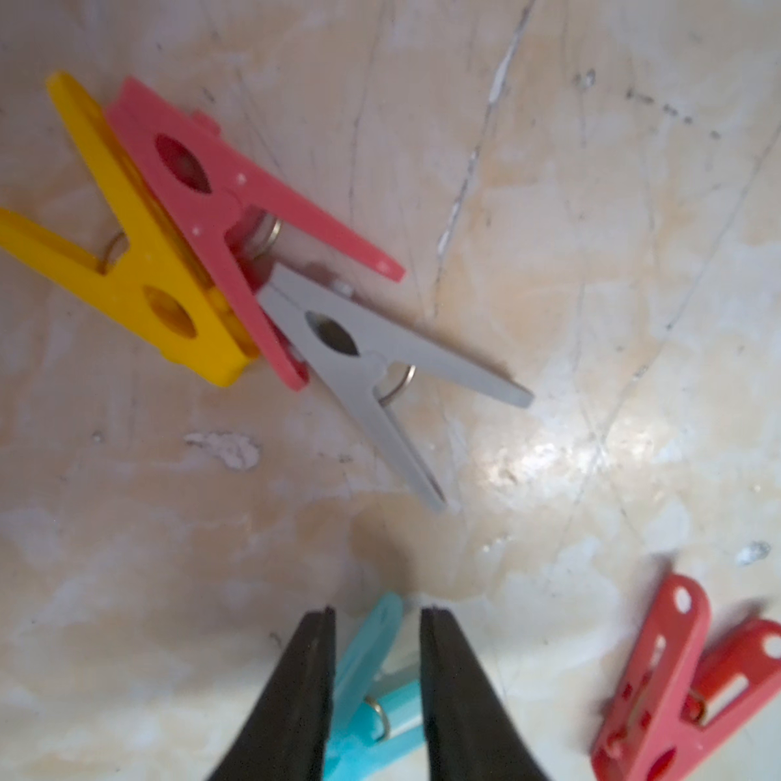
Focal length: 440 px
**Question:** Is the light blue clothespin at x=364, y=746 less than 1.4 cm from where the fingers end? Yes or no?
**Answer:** no

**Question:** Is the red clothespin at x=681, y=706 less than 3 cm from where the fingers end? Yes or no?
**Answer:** no

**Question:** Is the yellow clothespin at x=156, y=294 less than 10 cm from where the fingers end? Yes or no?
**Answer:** yes

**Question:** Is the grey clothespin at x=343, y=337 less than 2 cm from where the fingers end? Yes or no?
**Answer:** no

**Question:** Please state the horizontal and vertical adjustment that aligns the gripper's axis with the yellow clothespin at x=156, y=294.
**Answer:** left: 4.0 cm, up: 6.5 cm

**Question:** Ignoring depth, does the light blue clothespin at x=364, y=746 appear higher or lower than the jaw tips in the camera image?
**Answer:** lower

